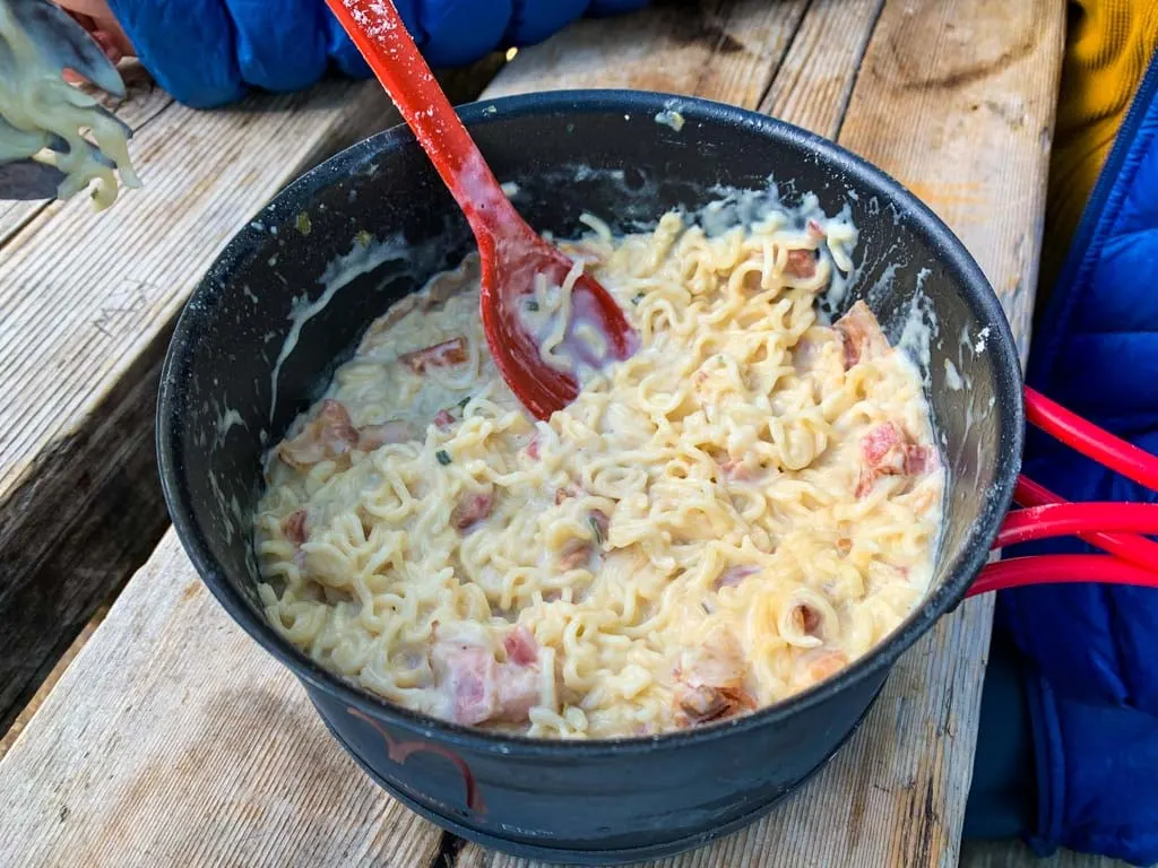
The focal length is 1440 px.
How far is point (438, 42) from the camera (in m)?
0.461
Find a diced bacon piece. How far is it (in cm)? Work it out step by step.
Pixel: (485, 684)
Endpoints: (431, 656), (534, 704)
Size in pixels = √((534 - 431)² + (704 - 656)²) = 114 px
True size ≈ 2.5 cm
Depth = focal length × true size / size in pixels = 1440 × 2.5 / 114 = 31.6 cm
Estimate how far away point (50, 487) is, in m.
0.380
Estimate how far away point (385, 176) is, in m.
0.371
